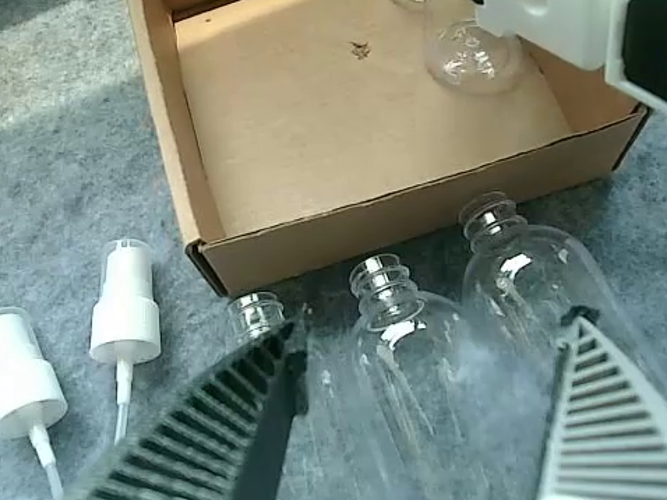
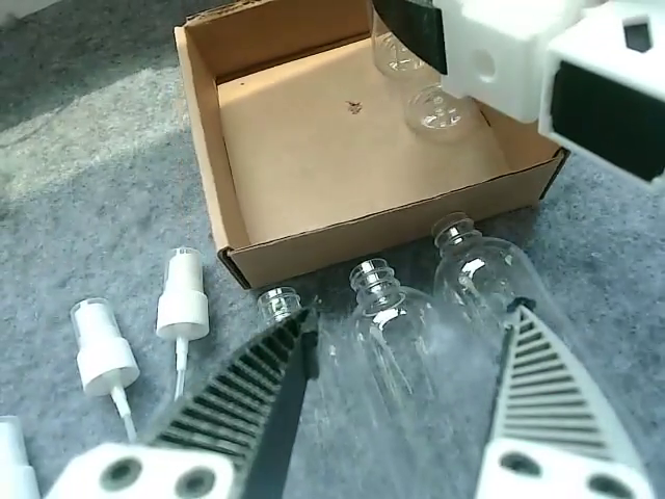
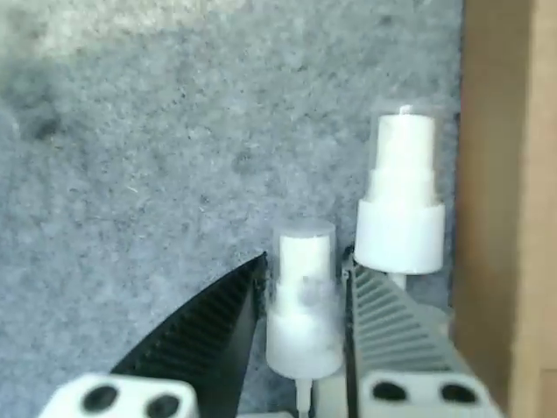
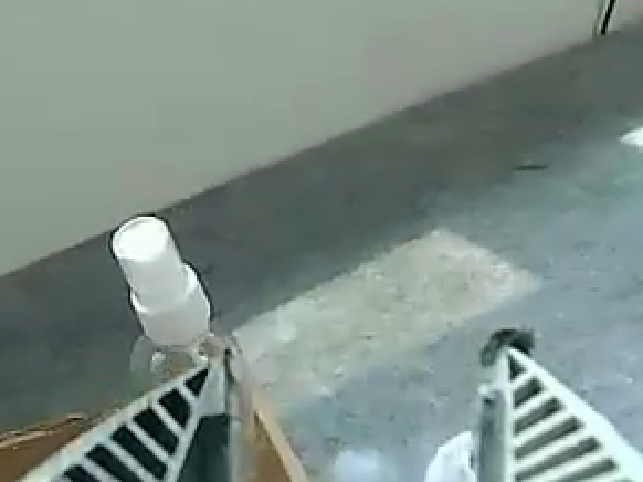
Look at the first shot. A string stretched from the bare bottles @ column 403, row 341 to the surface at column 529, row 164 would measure seven centimetres.
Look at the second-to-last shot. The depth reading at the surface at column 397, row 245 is eleven centimetres.
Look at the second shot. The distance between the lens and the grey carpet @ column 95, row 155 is twenty-eight centimetres.
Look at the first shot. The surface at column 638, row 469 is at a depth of eight centimetres.
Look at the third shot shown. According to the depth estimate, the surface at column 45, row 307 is thirteen centimetres from the camera.
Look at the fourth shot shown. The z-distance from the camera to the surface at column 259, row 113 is sixty centimetres.
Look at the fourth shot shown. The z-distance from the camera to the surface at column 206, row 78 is fifty-six centimetres.
